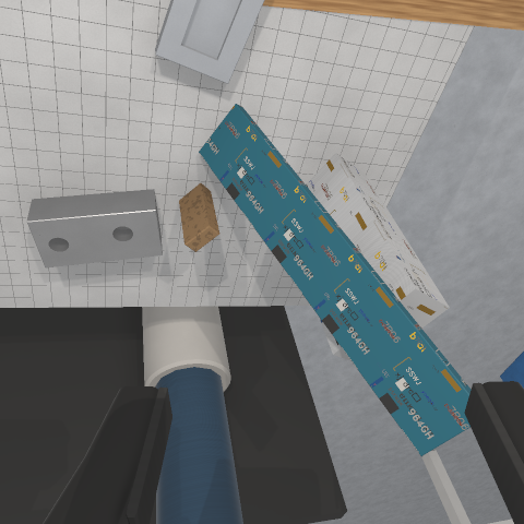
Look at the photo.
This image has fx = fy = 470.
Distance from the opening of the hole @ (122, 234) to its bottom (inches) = 0.5
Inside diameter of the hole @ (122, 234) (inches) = 0.5
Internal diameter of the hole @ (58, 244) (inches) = 0.5
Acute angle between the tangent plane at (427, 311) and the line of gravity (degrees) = 90
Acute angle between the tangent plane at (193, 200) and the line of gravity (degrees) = 0
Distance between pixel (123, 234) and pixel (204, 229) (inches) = 2.8
